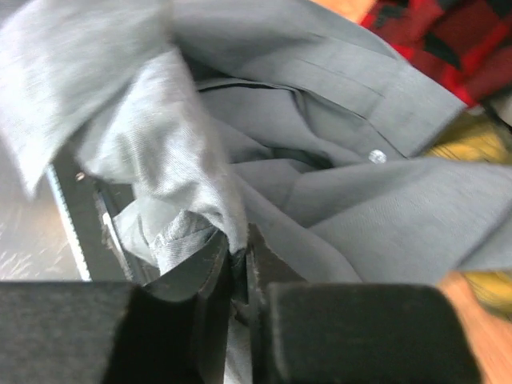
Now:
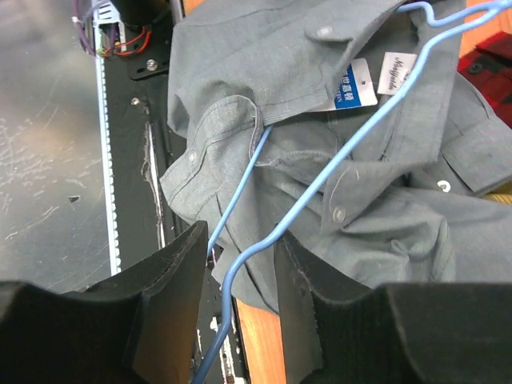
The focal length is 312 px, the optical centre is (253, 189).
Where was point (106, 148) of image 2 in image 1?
[71, 227]
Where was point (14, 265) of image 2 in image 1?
hidden
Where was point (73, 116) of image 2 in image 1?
[36, 208]
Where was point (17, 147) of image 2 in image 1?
[0, 253]
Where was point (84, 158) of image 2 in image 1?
[55, 244]
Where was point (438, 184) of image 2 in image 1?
[370, 156]
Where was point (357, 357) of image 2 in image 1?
on the gripper
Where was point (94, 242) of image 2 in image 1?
hidden
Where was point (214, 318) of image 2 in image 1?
hidden
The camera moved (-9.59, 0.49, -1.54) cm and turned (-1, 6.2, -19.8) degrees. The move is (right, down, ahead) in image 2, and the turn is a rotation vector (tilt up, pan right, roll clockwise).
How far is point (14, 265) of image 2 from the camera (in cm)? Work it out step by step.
Match in image 1: hidden, so can't triangulate
Estimated depth ≈ 36.7 cm
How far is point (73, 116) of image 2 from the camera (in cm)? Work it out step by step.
Match in image 1: (36, 208)
Lens distortion: small
Corrected for the turn = (36, 208) rotated by (1, -6.2, 19.8) degrees = (-10, 117)
Disparity in x = -10 - 73 = -83 px
Pixels from centre = -10 - 253 = -263 px
Depth = (focal length * move right - pixels from centre * move ahead) / disparity = (312 * (-9.59) - (-263) * (-1.54)) / (-83) = (-2992.08 - 405.02) / (-83) = -3397.1 / (-83) = 40.9 cm
